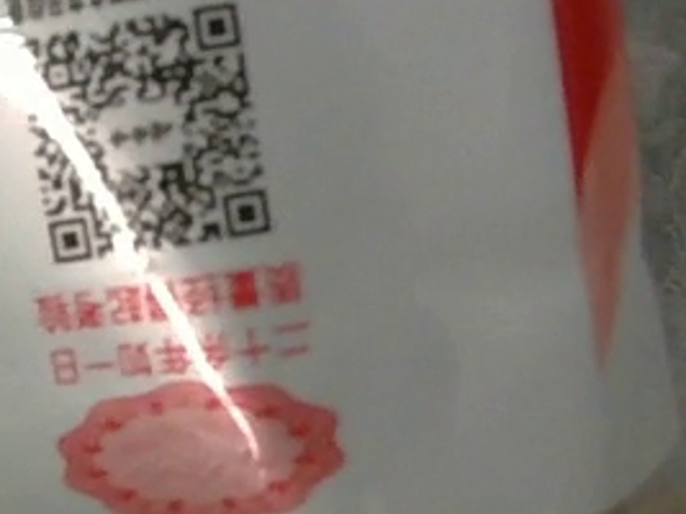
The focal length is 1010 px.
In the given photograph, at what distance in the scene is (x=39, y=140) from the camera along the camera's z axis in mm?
50

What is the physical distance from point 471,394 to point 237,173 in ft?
0.056

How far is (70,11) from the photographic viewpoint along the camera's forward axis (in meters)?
0.048

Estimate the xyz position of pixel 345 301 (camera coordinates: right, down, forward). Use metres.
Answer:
(0.000, 0.002, 0.051)

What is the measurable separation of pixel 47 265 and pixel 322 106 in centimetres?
1.6

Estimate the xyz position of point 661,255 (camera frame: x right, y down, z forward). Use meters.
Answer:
(0.035, 0.000, 0.115)

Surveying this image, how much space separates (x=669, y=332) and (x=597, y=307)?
0.065 meters

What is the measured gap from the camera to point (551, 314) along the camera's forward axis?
0.176 ft

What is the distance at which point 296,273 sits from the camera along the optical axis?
51 millimetres

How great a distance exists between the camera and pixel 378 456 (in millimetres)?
54

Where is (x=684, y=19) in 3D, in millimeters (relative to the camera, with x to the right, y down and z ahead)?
(37, -26, 113)

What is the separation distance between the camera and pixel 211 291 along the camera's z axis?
0.051m

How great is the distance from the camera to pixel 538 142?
51 millimetres

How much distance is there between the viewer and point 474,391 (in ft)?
0.178

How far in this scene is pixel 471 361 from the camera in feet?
0.176

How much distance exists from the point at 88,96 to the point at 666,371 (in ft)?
0.275
